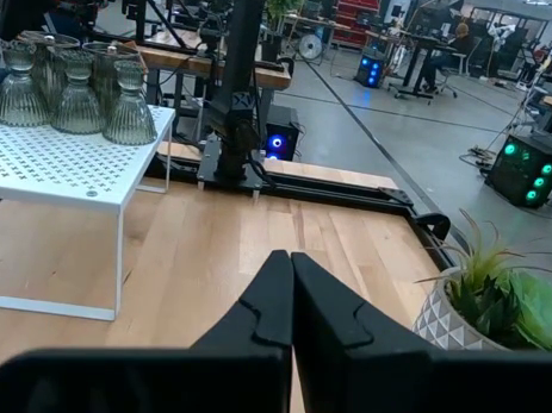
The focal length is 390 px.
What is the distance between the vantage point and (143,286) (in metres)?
0.477

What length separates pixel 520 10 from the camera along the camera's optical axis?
16.304 ft

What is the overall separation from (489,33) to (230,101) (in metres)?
5.736

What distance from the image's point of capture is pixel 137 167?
420 millimetres

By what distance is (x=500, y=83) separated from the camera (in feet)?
18.125

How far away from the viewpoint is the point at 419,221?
749mm

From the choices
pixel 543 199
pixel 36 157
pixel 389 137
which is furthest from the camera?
pixel 389 137

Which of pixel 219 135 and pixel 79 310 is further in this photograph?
pixel 219 135

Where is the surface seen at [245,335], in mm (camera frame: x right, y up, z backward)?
(-5, -21, -62)

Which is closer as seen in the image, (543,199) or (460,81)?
(543,199)

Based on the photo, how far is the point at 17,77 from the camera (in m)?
0.448

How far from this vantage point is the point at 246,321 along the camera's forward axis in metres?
0.066

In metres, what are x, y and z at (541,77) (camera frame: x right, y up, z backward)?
(2.392, 1.161, -3.584)

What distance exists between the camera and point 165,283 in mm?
490

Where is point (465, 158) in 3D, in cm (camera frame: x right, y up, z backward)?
(196.9, 49.8, -412.3)

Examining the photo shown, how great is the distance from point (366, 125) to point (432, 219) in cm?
394.0

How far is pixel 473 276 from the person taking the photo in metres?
0.370

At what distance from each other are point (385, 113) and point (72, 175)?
5194mm

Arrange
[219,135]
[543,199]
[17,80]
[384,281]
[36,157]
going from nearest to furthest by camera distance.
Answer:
[36,157] < [17,80] < [384,281] < [219,135] < [543,199]

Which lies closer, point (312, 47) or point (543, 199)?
point (543, 199)

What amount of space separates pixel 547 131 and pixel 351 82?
311.6 centimetres

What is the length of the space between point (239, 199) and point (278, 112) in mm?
1916

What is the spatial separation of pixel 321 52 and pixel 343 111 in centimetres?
158.9
